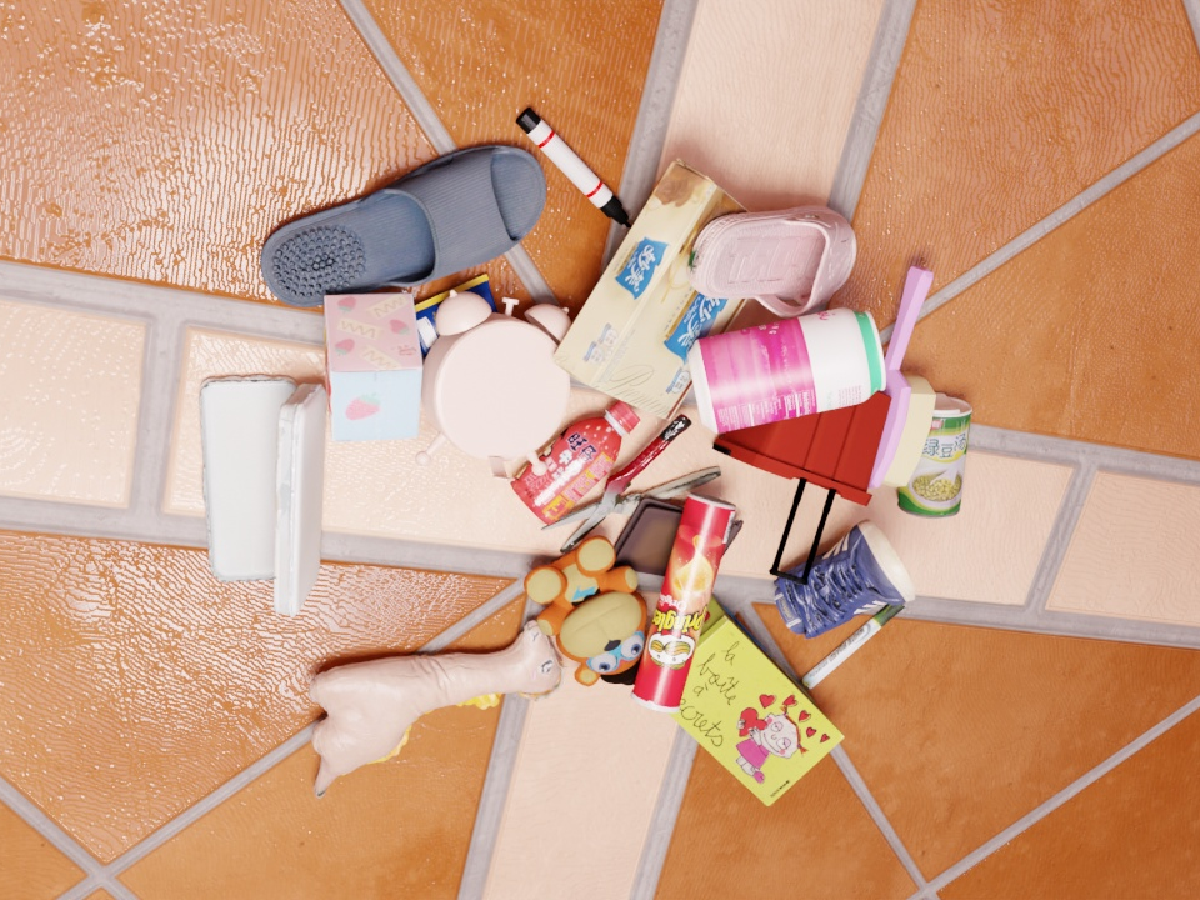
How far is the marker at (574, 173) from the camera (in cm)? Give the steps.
Opposite edges: (521, 112), (629, 226)
True size across the line of sight ~ 14.2 cm
Size in pixels = sqrt((629 - 521)**2 + (226 - 112)**2) = 157 px
Focal length ~ 1150 px
Distance from the camera = focal length * true size / size in pixels = 1150 * 14.2 / 157 = 104.0 cm
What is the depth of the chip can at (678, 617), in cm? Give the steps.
Opposite edges: (717, 499), (649, 708)
True size across the line of sight ~ 22.0 cm
Size in pixels = sqrt((717 - 649)**2 + (708 - 499)**2) = 220 px
Distance from the camera = focal length * true size / size in pixels = 1150 * 22.0 / 220 = 115.0 cm
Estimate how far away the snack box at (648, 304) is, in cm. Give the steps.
Opposite edges: (729, 194), (607, 394)
True size across the line of sight ~ 21.5 cm
Size in pixels = sqrt((729 - 607)**2 + (394 - 194)**2) = 234 px
Distance from the camera = focal length * true size / size in pixels = 1150 * 21.5 / 234 = 105.7 cm
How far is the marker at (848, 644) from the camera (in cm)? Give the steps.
Opposite edges: (803, 686), (896, 604)
True size across the line of sight ~ 14.1 cm
Size in pixels = sqrt((896 - 803)**2 + (686 - 604)**2) = 124 px
Distance from the camera = focal length * true size / size in pixels = 1150 * 14.1 / 124 = 130.8 cm
